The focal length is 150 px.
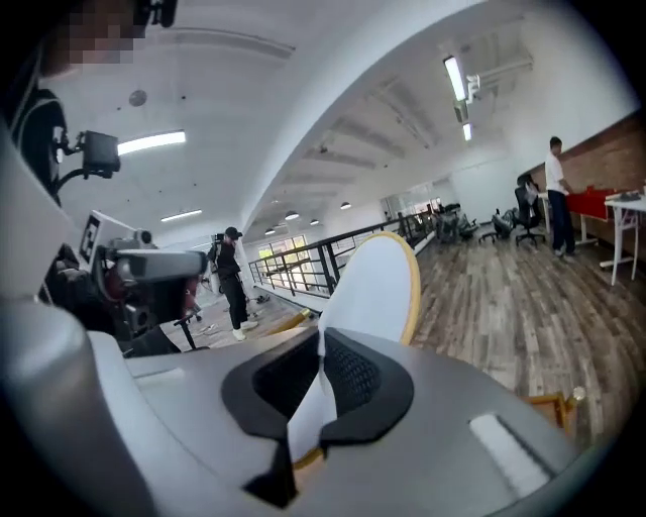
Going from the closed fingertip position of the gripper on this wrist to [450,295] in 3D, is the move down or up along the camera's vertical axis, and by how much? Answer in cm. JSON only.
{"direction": "down", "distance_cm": 45.2}

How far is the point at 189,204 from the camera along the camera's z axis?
161.26 inches

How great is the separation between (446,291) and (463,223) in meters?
3.08

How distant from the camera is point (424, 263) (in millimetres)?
2789

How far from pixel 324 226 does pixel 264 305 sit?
368.2cm

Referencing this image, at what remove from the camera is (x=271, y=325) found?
2.10m

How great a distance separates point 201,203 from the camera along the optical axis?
4.28 metres

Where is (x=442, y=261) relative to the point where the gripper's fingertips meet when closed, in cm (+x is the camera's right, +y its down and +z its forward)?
(232.9, 11.8, 241.7)

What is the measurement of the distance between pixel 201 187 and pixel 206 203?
33.80 inches

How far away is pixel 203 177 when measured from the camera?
127.79 inches

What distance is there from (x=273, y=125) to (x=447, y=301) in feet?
10.96

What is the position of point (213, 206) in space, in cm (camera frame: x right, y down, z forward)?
(-382.1, -159.1, 449.9)

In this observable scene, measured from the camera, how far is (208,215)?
4432 mm

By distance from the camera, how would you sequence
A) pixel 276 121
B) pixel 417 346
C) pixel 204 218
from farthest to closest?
pixel 204 218 → pixel 276 121 → pixel 417 346

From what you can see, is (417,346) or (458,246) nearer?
(417,346)

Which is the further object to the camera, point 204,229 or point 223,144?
point 204,229

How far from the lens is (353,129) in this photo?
3.18 metres

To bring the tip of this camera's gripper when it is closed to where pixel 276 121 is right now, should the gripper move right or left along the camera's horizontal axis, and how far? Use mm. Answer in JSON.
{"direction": "left", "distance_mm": 696}

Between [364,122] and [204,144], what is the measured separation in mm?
3609

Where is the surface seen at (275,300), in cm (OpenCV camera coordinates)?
(-109.7, 109.1, 327.1)

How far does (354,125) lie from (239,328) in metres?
4.81

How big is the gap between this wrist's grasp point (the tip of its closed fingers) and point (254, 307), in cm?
361.1

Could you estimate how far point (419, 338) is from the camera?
1065 millimetres

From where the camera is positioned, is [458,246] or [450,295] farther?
[458,246]

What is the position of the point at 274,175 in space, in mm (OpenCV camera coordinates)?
(-759, -1185, 2133)

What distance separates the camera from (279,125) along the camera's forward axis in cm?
175.5

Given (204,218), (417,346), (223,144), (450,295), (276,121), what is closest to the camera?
(417,346)
